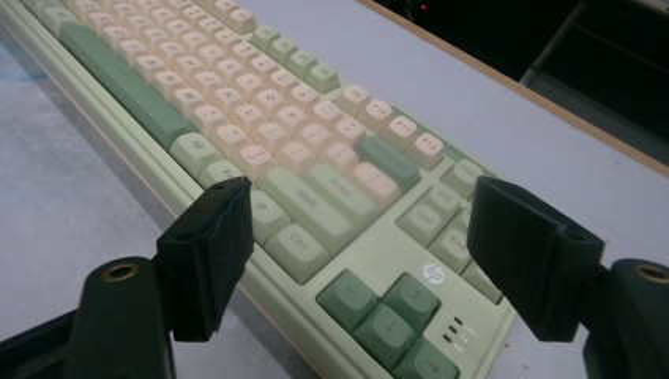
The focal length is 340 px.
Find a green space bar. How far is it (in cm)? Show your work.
Location: (142, 101)
Edge pixels: (112, 94), (134, 72)
Size in the image = sqrt((134 - 112)^2 + (94 - 72)^2) = 31 px
True size ≈ 1.7 cm
Distance = focal length * true size / size in the image = 340 * 1.7 / 31 = 18.6 cm
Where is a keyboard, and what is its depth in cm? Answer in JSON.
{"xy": [215, 100], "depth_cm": 19.3}
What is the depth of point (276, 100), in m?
0.202
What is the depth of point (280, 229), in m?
0.147
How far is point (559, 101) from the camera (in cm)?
143.6
